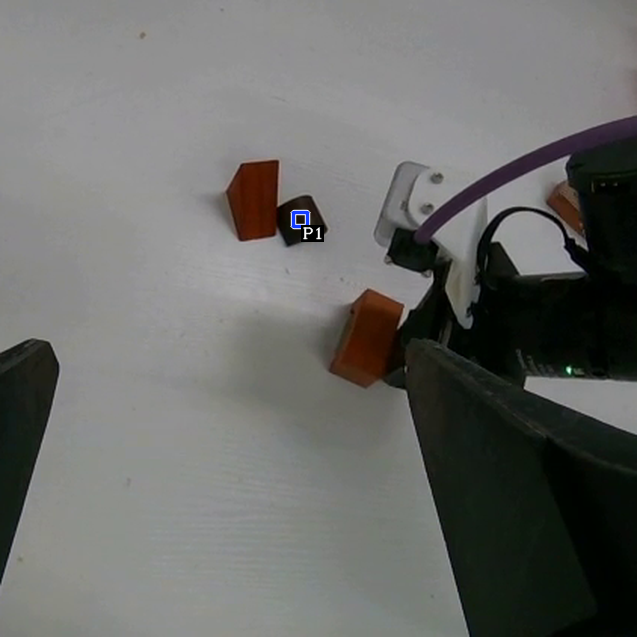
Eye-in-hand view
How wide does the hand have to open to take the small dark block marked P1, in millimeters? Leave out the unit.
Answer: 32
